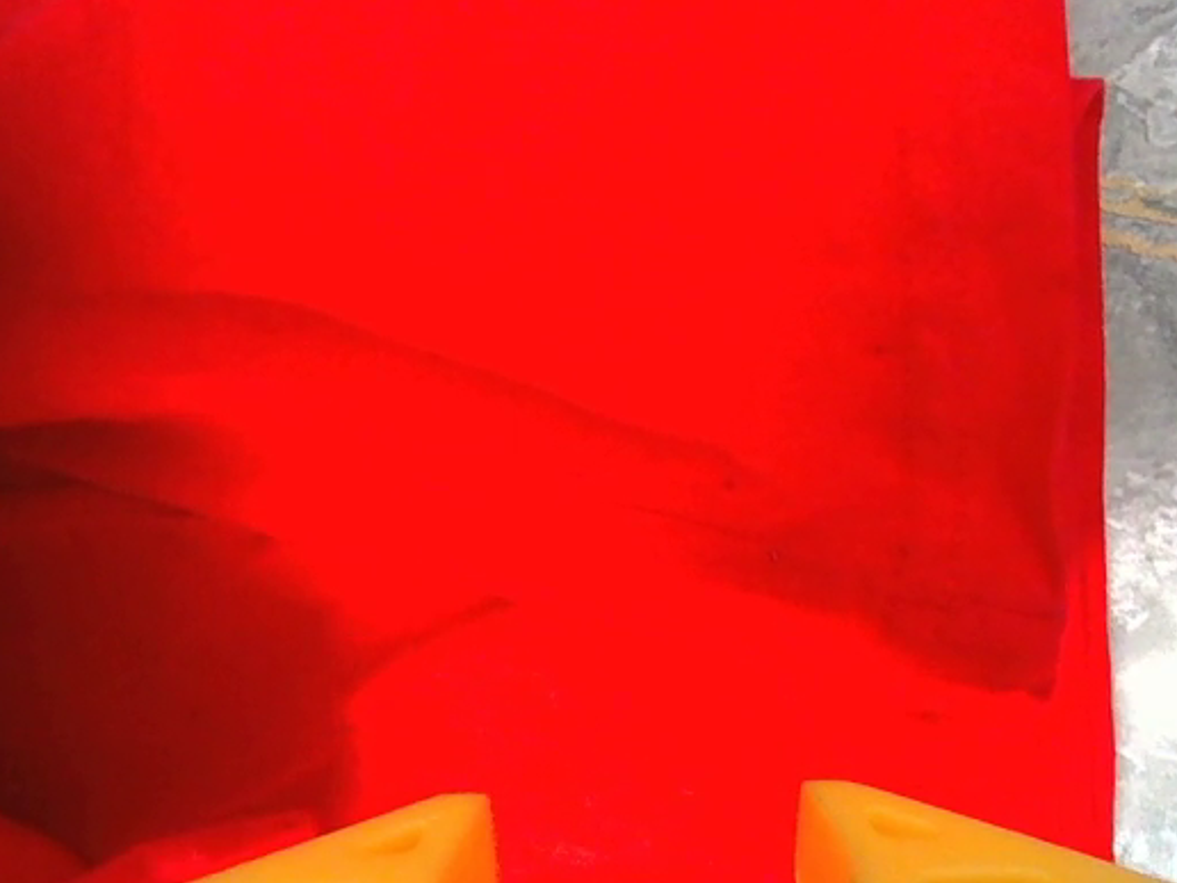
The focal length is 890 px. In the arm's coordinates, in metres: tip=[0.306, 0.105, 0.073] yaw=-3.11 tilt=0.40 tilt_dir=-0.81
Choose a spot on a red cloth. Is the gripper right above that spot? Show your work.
Red cloth: pixel (619, 309)
Where the gripper would land: (730, 663)
Offset right in the picture ≈ -0.016 m
Offset up in the picture ≈ 0.057 m
Picture right, in the arm's axes = (cos(yaw), sin(yaw)) = (cos(-3.11), sin(-3.11)) = (-1.000, -0.032)
Picture up, in the arm's axes = (-sin(yaw), cos(yaw)) = (0.032, -1.000)
Move = offset right × picture right + offset up × picture up = -0.016 × (-1.000, -0.032) + 0.057 × (0.032, -1.000) = (0.018, -0.056) m
Goal = tip + move = (0.306, 0.105) + (0.018, -0.056) = (0.324, 0.049) m
Length of the move = √(0.018² + (-0.056)²) = 0.059 m
Lined up (within 0.02 m)? 0.059 ≥ 0.02, so no
